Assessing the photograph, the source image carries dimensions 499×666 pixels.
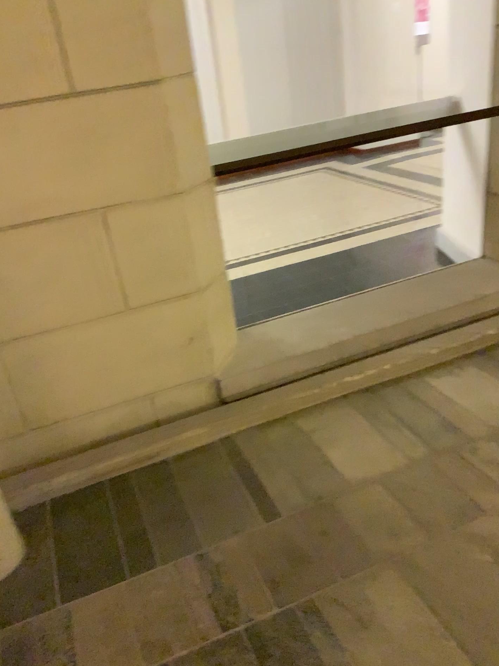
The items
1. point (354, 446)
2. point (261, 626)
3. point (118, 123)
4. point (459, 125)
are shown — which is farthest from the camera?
point (459, 125)

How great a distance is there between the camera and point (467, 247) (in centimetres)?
339

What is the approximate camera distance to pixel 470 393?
7.60 ft

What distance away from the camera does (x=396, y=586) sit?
156 centimetres

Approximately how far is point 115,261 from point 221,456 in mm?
845

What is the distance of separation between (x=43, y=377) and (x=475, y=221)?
2.58 metres

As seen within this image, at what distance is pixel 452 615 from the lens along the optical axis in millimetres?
1472

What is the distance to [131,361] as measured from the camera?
90.3 inches

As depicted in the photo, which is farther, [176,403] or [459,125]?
[459,125]

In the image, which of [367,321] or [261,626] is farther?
[367,321]

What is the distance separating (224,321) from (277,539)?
0.98 metres

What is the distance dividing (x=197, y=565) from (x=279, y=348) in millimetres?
1108

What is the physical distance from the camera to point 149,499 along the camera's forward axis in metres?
1.99

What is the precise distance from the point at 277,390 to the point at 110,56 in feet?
4.65

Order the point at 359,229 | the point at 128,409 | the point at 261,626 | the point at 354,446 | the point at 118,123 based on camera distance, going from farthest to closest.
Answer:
the point at 359,229
the point at 128,409
the point at 354,446
the point at 118,123
the point at 261,626

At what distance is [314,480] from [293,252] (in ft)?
7.68

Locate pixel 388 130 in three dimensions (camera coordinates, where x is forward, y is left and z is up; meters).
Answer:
(2.87, -0.71, 1.03)

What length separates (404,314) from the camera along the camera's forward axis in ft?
9.00

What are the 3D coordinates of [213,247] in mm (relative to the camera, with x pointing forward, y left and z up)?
(2243, 143, 340)

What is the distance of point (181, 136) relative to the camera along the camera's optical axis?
6.62 ft

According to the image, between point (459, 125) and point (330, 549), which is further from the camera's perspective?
point (459, 125)

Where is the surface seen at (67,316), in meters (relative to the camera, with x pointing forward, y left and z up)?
(2.12, 0.69, 0.06)

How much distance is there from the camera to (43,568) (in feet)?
5.82
